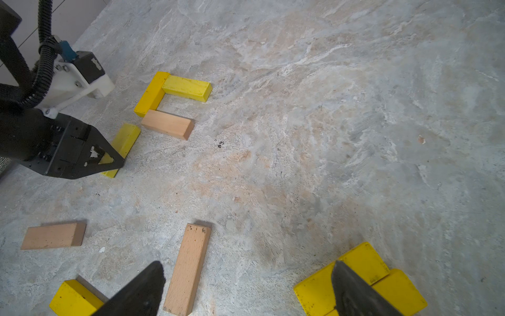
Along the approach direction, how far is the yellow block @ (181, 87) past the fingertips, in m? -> 0.28 m
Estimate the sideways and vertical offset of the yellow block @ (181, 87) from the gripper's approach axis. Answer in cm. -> Left 12 cm and up 7 cm
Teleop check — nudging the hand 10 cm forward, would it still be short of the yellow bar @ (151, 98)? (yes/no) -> Yes
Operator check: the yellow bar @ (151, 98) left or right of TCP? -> Left
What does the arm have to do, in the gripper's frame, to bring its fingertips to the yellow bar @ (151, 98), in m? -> Left 0.17 m, up 0.05 m and forward 0.27 m
